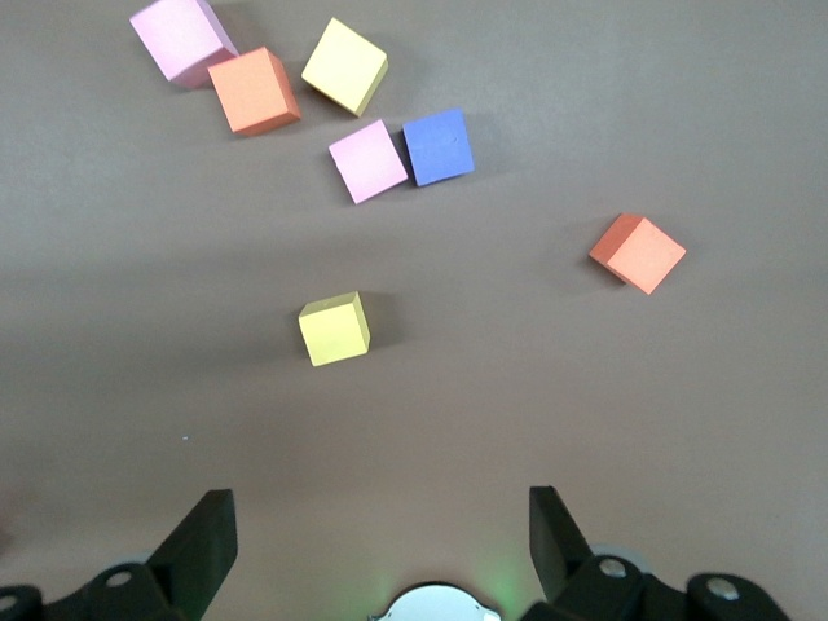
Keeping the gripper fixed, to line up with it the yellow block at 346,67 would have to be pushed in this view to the right.
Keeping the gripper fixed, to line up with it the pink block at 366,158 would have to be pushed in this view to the right.
